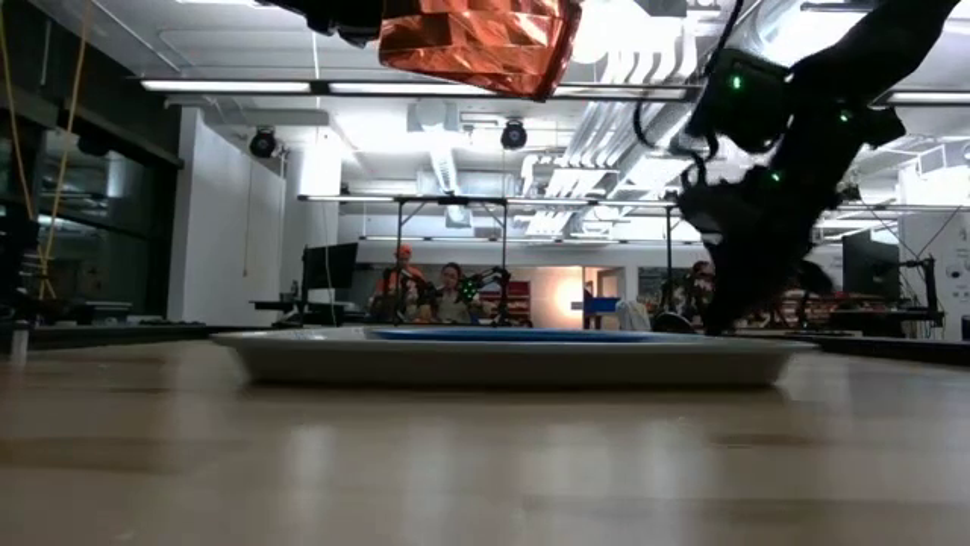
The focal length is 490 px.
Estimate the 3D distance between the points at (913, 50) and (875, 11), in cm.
4.2
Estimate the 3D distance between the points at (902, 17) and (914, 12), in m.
0.011
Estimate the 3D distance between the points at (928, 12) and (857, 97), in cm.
7.6
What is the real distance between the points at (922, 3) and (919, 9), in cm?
1.1
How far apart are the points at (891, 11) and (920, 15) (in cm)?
2.2
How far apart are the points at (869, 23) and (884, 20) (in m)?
0.011
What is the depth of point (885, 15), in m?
0.383
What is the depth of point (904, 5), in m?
0.385
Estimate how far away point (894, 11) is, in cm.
38.3
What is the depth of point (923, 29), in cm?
37.8
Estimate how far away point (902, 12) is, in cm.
38.2
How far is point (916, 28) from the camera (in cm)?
37.9
